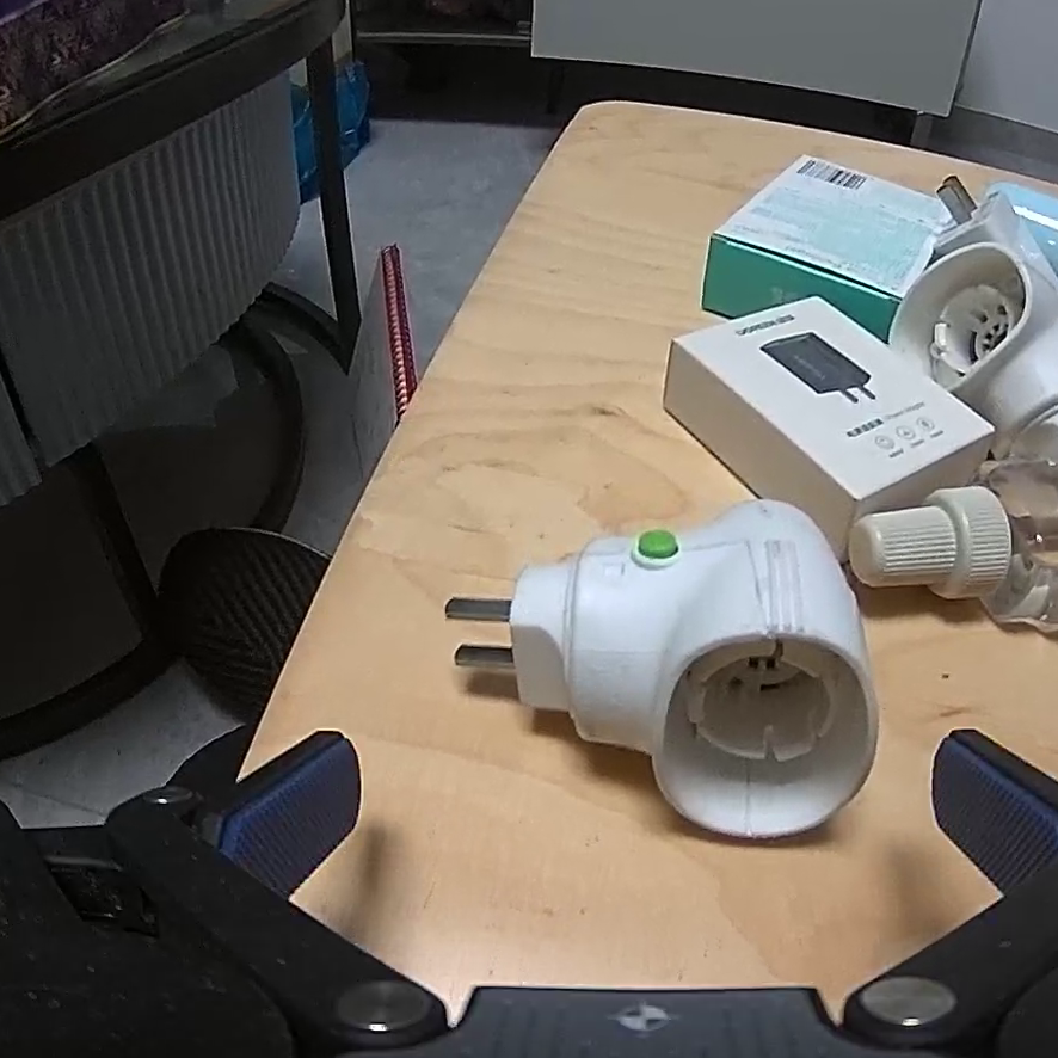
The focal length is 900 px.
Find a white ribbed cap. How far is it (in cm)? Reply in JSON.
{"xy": [954, 542], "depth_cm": 20.4}
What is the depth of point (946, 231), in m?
0.301
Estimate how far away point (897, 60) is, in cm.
104.1
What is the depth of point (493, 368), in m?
0.273
